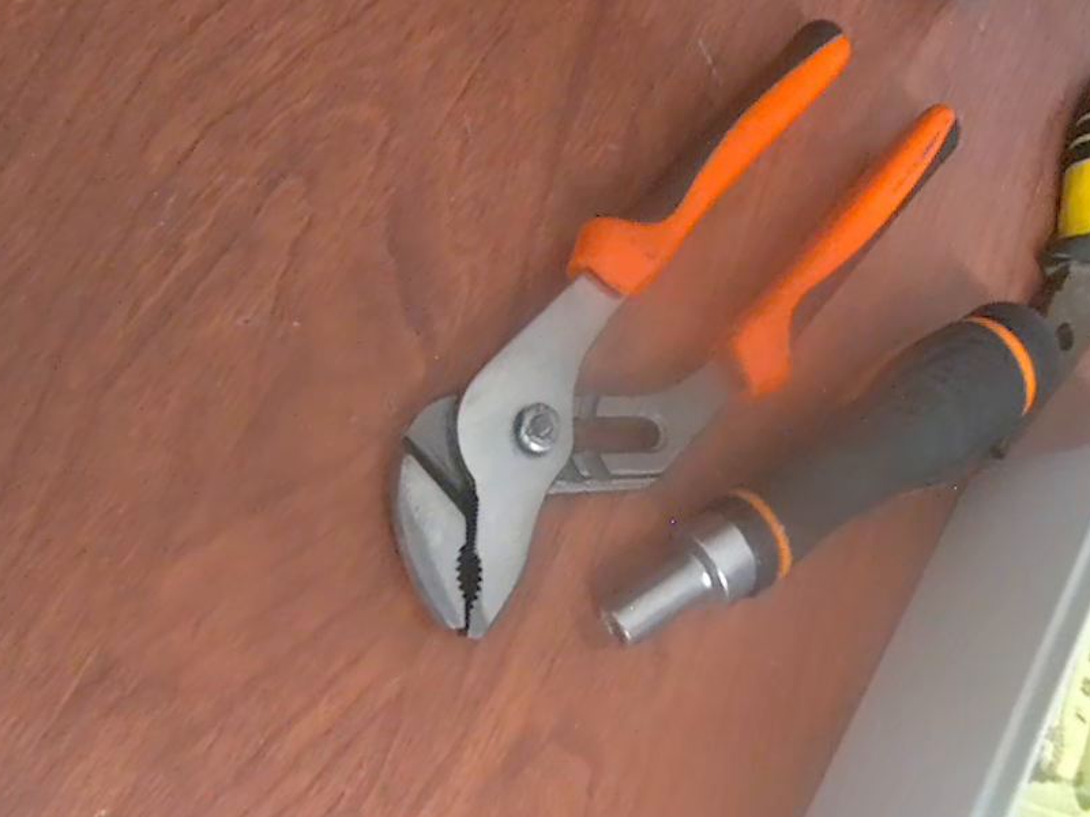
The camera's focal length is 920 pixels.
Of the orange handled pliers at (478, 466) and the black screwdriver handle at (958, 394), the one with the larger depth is the black screwdriver handle.
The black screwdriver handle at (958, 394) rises 3.5 centimetres from the work surface.
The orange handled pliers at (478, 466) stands 1.9 centimetres high.
